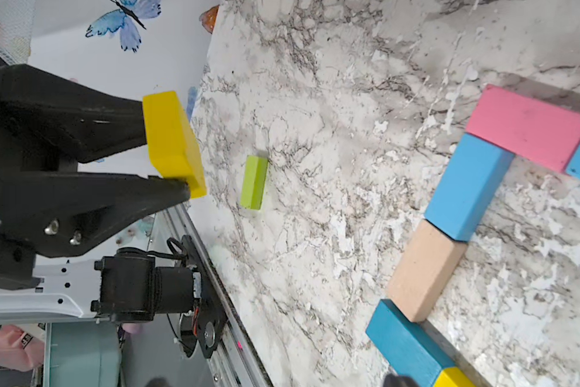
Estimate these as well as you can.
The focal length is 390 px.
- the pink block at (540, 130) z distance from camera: 8.2 inches.
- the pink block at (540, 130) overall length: 2.2 inches.
